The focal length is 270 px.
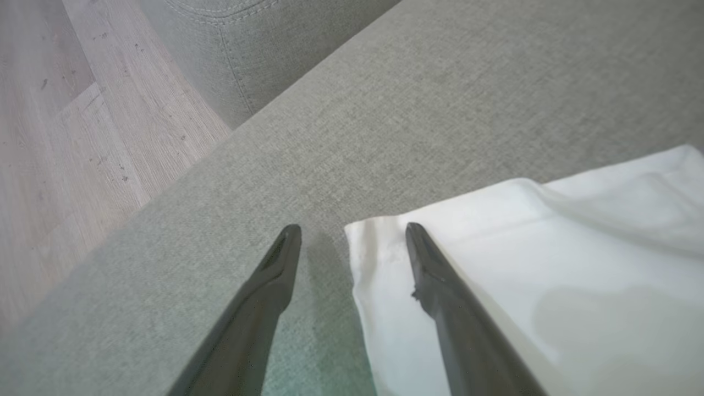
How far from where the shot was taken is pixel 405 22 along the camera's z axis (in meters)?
0.15

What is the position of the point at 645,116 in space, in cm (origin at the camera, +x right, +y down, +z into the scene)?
(11.4, -3.6, 9.8)

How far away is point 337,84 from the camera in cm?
15.0

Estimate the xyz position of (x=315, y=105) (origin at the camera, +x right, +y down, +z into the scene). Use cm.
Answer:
(-2.1, -5.9, 15.1)

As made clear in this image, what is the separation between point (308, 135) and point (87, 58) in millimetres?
971

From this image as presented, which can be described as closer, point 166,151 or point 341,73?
point 341,73

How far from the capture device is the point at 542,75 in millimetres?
114

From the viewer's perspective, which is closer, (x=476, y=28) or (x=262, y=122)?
(x=476, y=28)

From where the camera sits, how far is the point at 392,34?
0.494ft

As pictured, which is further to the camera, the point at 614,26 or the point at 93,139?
the point at 93,139

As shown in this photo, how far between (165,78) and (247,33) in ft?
1.92

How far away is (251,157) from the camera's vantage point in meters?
0.15

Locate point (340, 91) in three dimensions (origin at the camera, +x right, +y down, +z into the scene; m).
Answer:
(-0.006, -0.066, 0.148)

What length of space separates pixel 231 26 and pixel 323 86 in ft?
0.42

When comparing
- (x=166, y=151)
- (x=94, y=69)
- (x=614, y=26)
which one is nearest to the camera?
(x=614, y=26)

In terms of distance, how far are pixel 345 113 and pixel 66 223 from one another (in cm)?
79.0

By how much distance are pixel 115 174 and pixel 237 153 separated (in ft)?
2.12

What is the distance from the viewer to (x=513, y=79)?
0.12 meters

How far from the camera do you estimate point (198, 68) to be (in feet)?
0.82

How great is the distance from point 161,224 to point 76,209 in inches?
27.18

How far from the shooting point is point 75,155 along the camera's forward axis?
621 millimetres

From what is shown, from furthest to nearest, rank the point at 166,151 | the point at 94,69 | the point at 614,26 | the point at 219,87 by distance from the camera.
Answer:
the point at 94,69 > the point at 166,151 > the point at 219,87 > the point at 614,26

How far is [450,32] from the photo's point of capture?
136 mm
